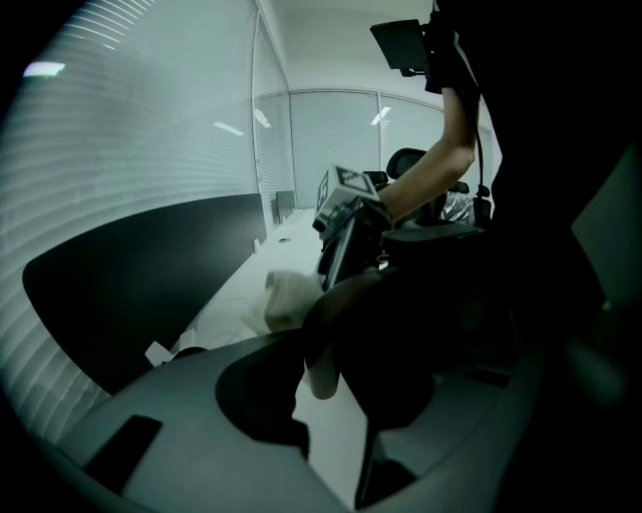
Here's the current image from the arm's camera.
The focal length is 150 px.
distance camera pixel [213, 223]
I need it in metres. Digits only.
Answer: 0.365
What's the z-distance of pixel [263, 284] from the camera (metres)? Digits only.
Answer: 0.422
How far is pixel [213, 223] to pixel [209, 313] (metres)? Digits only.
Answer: 0.238
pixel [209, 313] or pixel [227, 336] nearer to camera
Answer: pixel [227, 336]
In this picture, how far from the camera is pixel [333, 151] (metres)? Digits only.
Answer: 1.743
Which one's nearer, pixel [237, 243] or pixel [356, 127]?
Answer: pixel [237, 243]
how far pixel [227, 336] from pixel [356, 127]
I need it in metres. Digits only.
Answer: 2.397
